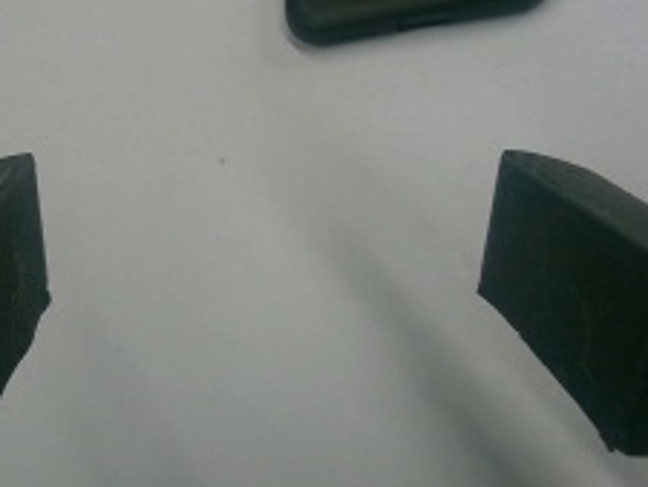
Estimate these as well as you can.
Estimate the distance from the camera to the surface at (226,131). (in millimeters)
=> About 189 mm from the camera.
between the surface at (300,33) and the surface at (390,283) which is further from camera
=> It would be the surface at (300,33).
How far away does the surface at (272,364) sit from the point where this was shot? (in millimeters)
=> 161 mm, roughly.
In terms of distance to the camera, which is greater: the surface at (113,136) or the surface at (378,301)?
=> The surface at (113,136) lies farther out.
